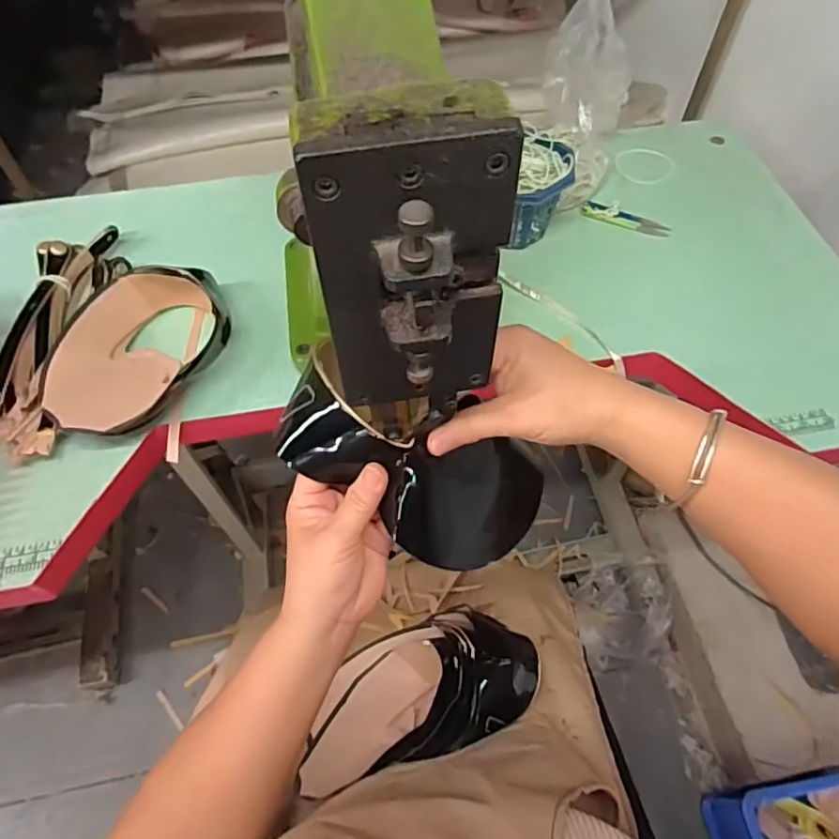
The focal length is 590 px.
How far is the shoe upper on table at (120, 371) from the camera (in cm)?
57.1
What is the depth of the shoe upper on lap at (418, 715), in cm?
59.8
